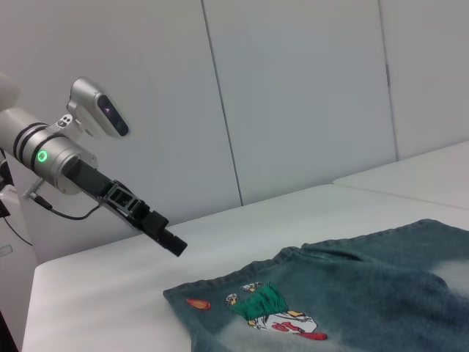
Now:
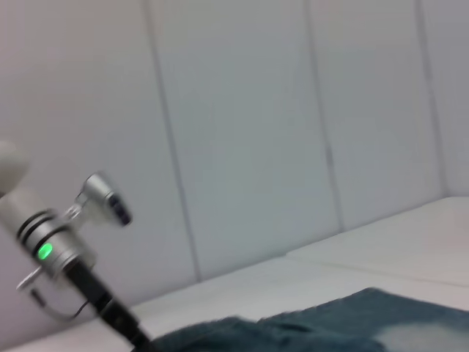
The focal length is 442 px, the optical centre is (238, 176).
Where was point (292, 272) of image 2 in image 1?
[340, 200]
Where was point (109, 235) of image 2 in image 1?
[151, 154]
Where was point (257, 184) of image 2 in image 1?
[306, 106]
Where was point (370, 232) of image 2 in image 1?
[428, 162]
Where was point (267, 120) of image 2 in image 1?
[320, 35]
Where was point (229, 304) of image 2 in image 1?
[272, 229]
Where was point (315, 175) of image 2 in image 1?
[371, 98]
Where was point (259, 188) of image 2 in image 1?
[308, 111]
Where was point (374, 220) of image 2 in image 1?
[432, 149]
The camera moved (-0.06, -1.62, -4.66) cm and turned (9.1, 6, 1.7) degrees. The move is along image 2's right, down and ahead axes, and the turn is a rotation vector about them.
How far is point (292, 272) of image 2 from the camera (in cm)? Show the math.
Same point in image 1: (340, 200)
Lens distortion: small
Corrected for the turn = (340, 200) rotated by (-9.1, -6, -1.7) degrees = (295, 268)
Disparity in y = 268 - 272 = -4 px, too small to triangulate
Estimated depth ≈ 84.9 cm
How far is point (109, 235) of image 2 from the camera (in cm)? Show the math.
Same point in image 1: (151, 154)
Lens distortion: small
Corrected for the turn = (151, 154) rotated by (-9.1, -6, -1.7) degrees = (101, 228)
Disparity in x = 101 - 109 = -8 px, too small to triangulate
Estimated depth ≈ 86.7 cm
